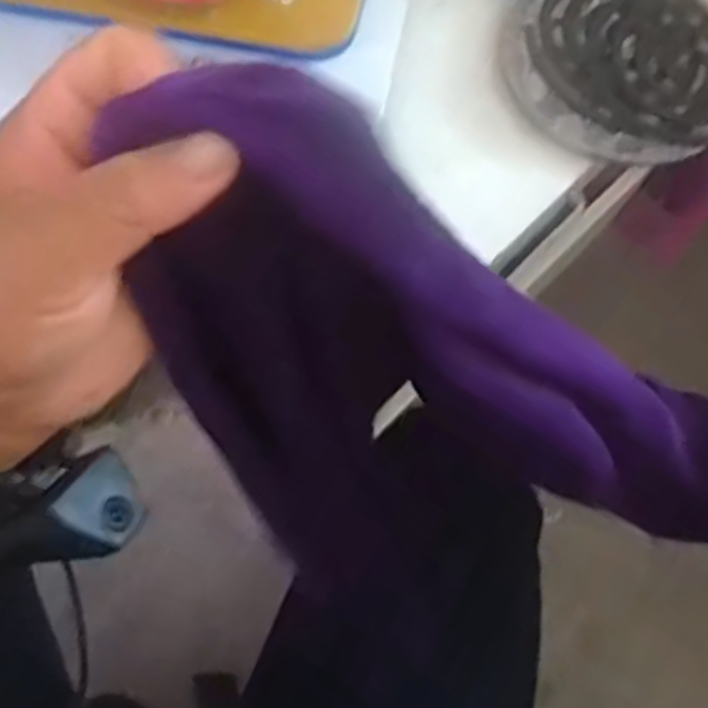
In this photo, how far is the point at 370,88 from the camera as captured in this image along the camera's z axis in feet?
1.466

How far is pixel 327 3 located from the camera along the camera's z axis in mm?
443

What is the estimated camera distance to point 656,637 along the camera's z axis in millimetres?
888

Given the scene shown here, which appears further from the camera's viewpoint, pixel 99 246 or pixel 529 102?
pixel 529 102

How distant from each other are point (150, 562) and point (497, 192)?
563mm

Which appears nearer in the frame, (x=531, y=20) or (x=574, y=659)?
(x=531, y=20)

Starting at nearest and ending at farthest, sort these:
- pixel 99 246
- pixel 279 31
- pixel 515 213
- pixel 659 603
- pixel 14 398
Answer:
pixel 99 246 → pixel 14 398 → pixel 279 31 → pixel 515 213 → pixel 659 603

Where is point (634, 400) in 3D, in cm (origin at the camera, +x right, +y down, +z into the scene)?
(11.6, 1.9, 36.4)

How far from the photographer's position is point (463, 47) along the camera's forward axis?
0.513 m

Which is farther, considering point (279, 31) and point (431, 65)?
point (431, 65)

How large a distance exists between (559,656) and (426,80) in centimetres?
63.7

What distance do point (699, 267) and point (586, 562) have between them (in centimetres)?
40.8

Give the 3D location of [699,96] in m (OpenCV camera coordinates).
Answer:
(0.200, -0.149, 0.493)

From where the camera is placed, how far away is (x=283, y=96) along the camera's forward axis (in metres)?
0.216

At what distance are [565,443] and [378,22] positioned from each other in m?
0.243

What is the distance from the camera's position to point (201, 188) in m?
0.211

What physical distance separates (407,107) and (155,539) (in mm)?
556

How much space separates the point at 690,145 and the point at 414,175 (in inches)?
6.43

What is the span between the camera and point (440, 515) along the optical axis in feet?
1.955

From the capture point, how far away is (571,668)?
90.4cm

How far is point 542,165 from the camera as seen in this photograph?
19.43 inches

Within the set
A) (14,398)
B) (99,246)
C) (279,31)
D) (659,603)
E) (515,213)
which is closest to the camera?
(99,246)

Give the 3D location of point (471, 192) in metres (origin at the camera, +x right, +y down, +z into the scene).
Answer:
(0.066, -0.092, 0.487)
